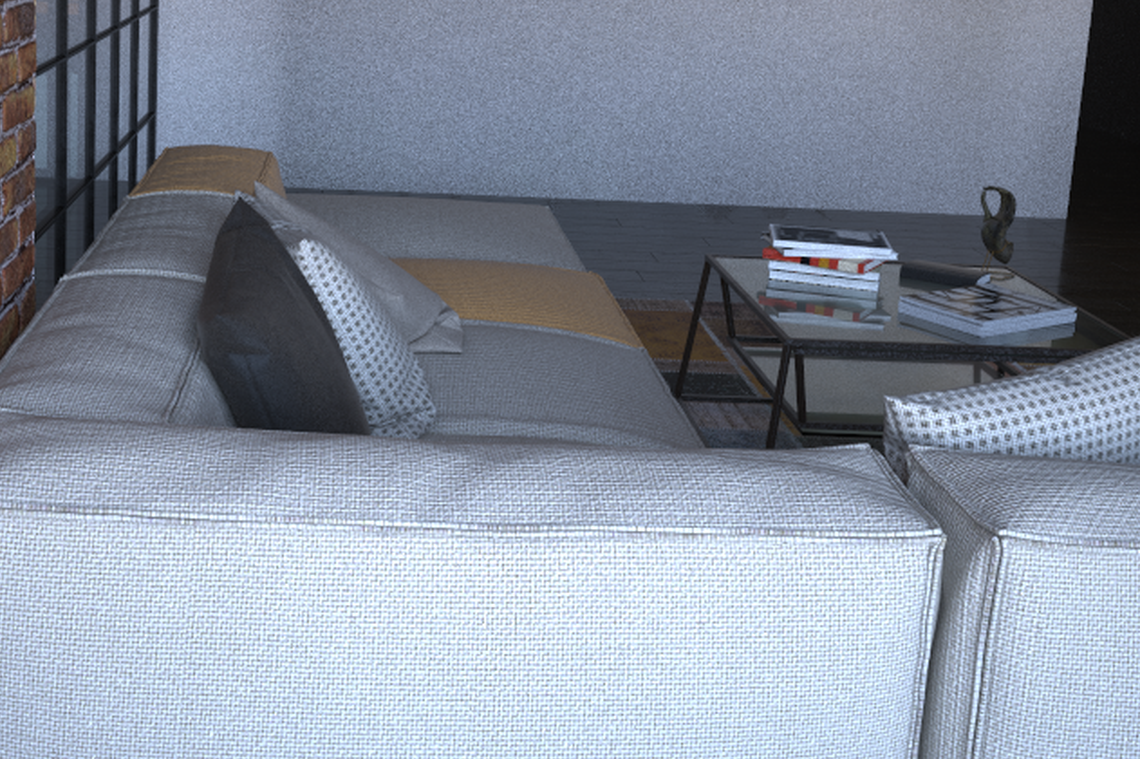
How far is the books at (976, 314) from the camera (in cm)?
345.5
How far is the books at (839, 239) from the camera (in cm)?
375.7
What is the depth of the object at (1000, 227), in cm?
384.4
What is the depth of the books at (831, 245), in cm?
375.9
